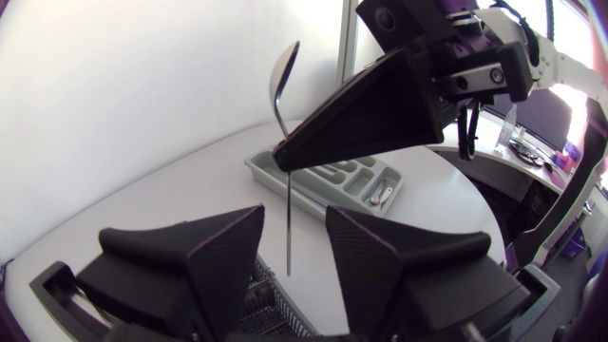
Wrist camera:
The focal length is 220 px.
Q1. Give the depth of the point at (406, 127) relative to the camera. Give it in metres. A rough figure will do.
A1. 0.09m

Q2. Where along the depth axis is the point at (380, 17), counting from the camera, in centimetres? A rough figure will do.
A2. 12cm

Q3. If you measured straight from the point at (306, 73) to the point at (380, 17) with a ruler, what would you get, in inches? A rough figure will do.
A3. 38in

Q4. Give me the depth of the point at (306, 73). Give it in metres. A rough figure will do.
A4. 1.02m

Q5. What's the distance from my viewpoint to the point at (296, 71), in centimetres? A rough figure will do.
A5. 96cm

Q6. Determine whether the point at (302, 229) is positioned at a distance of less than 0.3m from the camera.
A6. No

